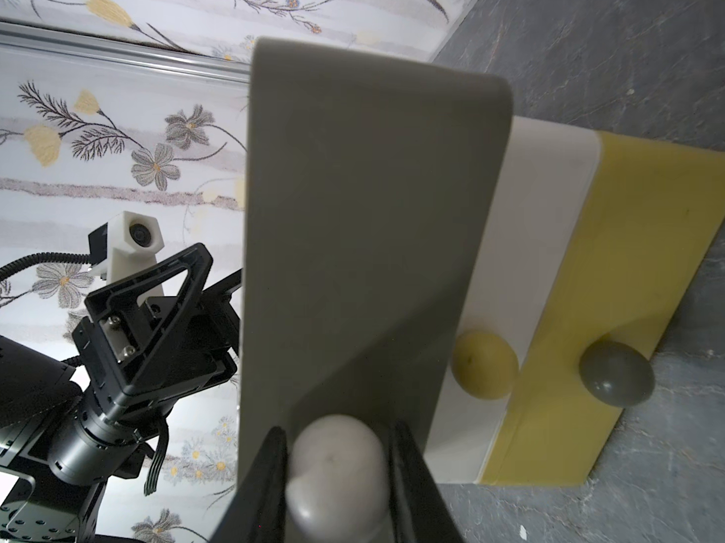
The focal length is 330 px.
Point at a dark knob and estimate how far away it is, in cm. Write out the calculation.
Location: (617, 374)
Edge pixels: (603, 401), (630, 347)
Size in pixels = √((630 - 603)² + (401 - 347)²) = 60 px
Actual size ≈ 2.8 cm
Depth = focal length × actual size / size in pixels = 330 × 2.8 / 60 = 15.4 cm
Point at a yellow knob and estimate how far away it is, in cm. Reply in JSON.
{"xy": [485, 364], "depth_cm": 14.8}
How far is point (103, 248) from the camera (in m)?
0.25
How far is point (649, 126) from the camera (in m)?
0.19
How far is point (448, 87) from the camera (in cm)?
7.7
